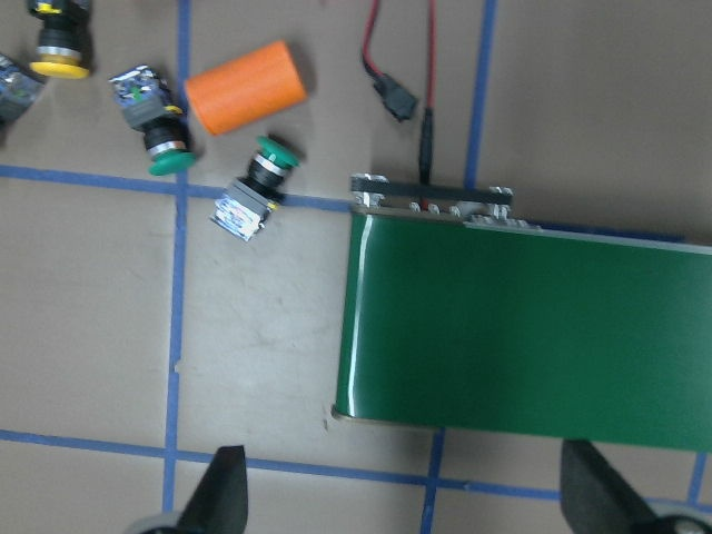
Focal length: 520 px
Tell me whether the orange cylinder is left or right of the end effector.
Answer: left
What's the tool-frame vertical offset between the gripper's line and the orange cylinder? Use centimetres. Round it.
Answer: 17 centimeters up
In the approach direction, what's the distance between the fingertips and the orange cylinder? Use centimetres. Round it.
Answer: 24 centimeters
